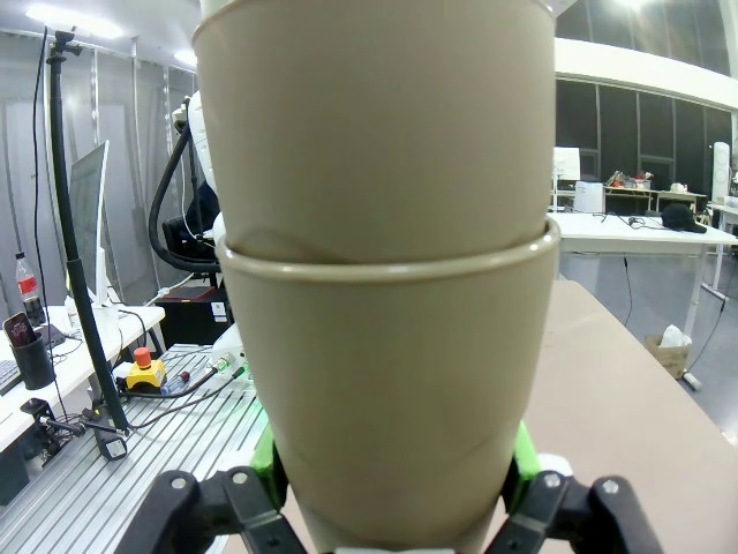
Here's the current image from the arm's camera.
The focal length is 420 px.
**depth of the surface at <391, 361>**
6.8 cm

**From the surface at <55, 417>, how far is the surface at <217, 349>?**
40.7 cm

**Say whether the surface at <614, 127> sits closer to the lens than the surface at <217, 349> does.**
nope

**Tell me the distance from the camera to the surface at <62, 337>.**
87.3 cm

